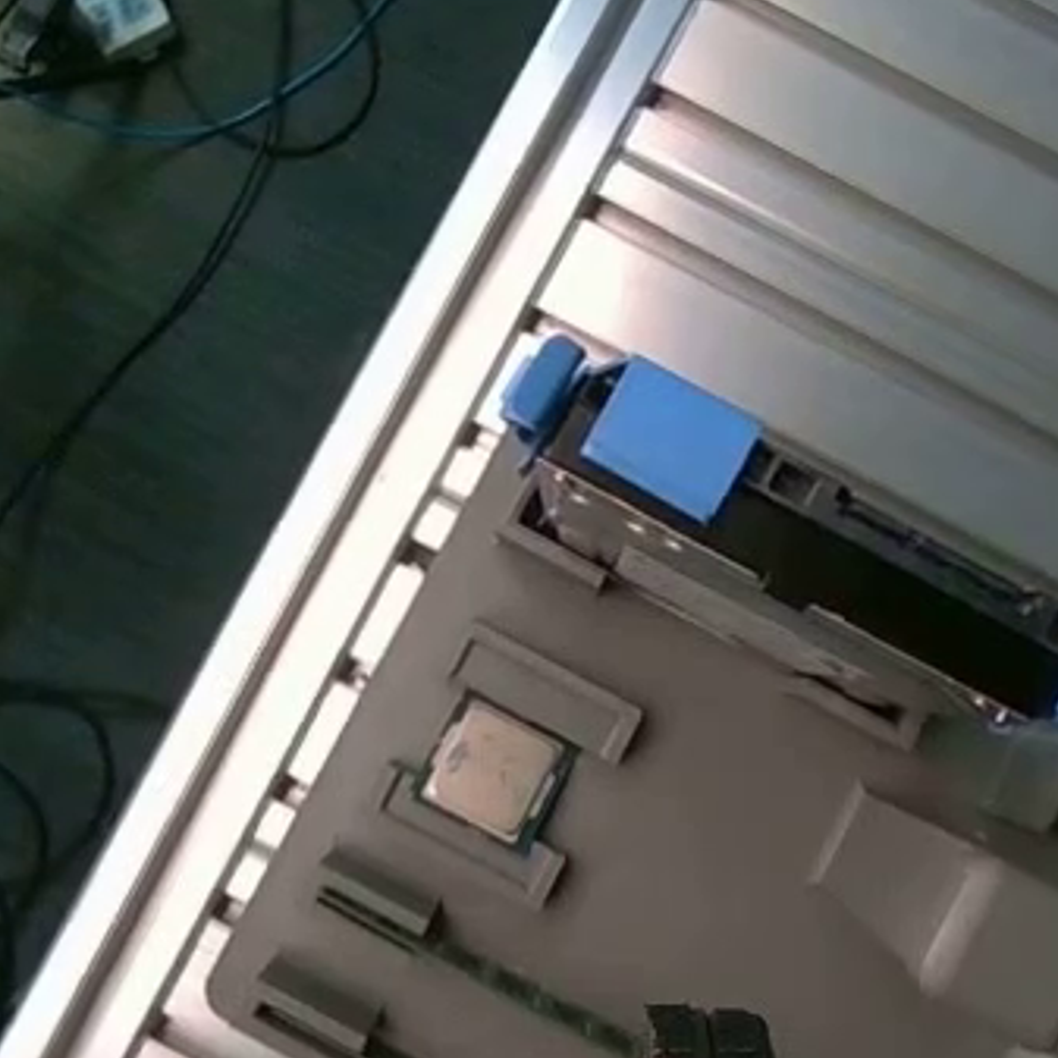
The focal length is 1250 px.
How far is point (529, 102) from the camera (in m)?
0.383
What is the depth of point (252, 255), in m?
1.216
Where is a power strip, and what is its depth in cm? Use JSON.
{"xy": [120, 4], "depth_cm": 120.1}
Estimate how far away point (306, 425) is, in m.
1.208
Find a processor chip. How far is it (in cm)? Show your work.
Position in the image: (497, 767)
Edges: (438, 744), (548, 799)
Apparent size = sqrt((548 - 438)**2 + (799 - 744)**2) = 123 px
Physical size ~ 3.5 cm
Depth = focal length * physical size / apparent size = 1250 * 3.5 / 123 = 35.6 cm
